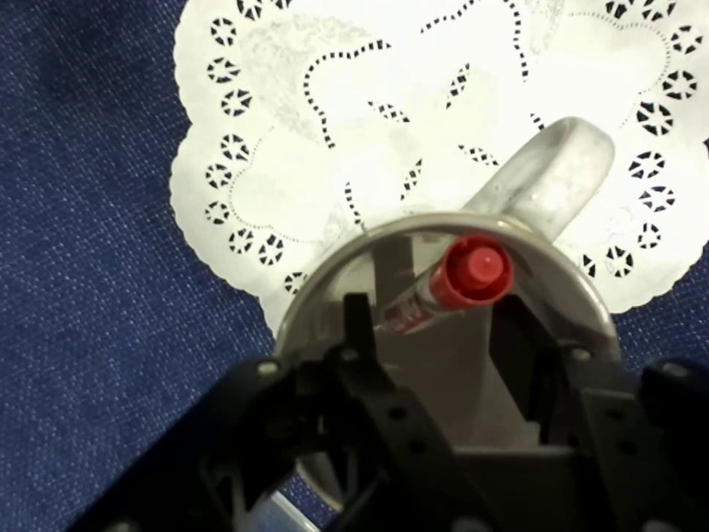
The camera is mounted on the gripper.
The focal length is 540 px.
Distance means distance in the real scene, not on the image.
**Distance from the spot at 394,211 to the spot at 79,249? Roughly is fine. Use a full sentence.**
In the real scene, the spot at 79,249 and the spot at 394,211 are separated by 16cm, point to point.

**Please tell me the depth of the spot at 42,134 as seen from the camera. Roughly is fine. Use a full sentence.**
The z-distance from the camera to the spot at 42,134 is 26cm.

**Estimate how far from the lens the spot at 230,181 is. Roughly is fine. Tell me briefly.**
The camera is separated from the spot at 230,181 by 26cm.

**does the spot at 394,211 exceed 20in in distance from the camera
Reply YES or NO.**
NO.

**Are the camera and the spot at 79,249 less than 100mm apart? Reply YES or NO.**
NO.

